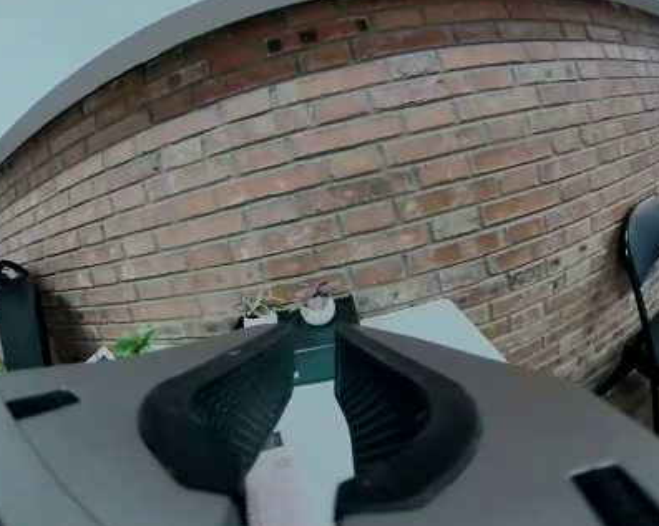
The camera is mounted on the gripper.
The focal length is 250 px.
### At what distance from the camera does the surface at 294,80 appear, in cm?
About 41.8 cm

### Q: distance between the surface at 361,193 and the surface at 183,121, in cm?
About 42.9 cm

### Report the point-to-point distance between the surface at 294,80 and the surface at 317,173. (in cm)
About 20.5 cm

